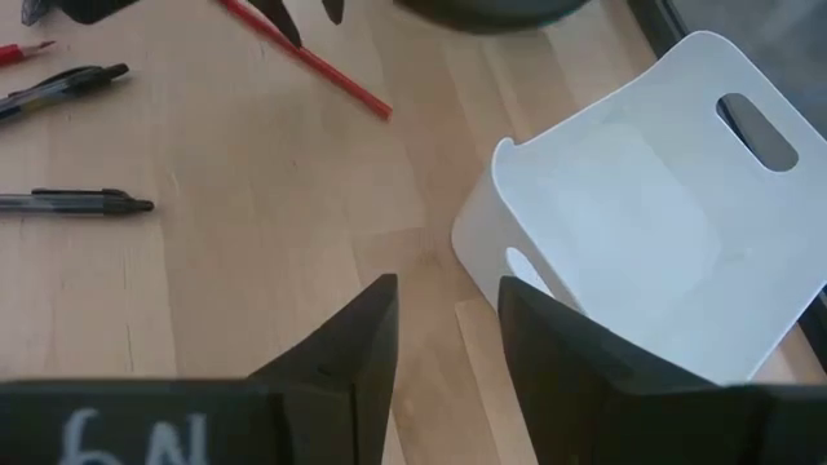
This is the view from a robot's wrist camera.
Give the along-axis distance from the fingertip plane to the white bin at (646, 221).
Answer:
174 mm.
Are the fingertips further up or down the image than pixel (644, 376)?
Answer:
Up.
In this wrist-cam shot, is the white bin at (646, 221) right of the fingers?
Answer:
Yes.
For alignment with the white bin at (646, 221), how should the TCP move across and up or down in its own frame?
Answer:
Right 149 mm; down 37 mm.
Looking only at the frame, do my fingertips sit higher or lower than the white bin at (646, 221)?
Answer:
Lower.
